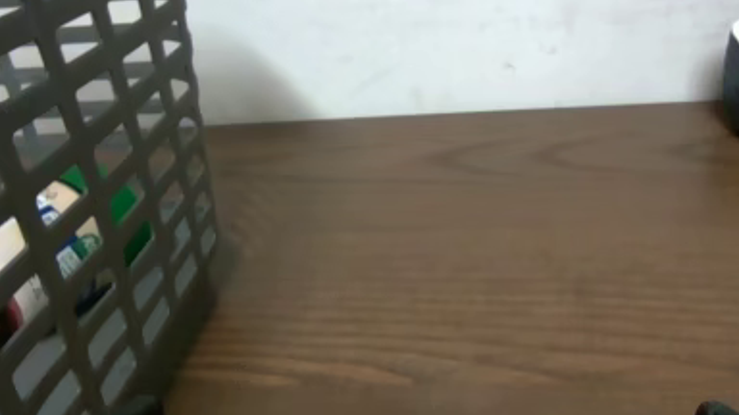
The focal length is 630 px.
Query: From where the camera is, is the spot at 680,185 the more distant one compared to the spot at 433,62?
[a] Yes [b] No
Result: b
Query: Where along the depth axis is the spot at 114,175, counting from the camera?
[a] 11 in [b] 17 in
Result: a
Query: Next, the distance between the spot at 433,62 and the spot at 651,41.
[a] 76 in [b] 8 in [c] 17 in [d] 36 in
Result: b
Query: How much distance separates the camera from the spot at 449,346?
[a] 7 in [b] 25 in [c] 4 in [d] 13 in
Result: d
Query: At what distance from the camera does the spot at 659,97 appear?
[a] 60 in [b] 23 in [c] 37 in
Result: b
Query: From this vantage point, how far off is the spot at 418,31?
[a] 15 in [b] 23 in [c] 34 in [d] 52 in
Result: b
